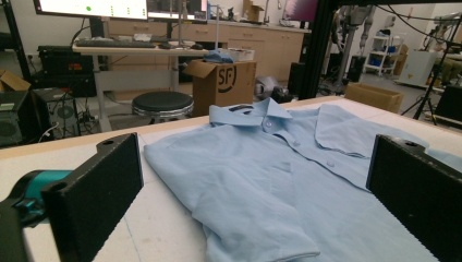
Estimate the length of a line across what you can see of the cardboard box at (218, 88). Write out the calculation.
Real size ≈ 56.8 cm
Opposite edges: (193, 88), (254, 88)
Size in pixels = 254 - 193 = 61 px
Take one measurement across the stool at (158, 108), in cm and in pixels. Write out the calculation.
Real size ≈ 29.7 cm
Opposite edges: (132, 108), (192, 108)
Size in pixels = 192 - 132 = 60 px
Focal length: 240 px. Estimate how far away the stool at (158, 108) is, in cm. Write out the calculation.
Depth = focal length * real size / size in pixels = 240 * 29.7 / 60 = 118.8 cm
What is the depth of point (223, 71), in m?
1.857
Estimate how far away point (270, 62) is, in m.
3.361
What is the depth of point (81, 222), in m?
0.060
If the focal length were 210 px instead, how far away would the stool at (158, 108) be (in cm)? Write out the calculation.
Depth = focal length * real size / size in pixels = 210 * 29.7 / 60 = 104.0 cm
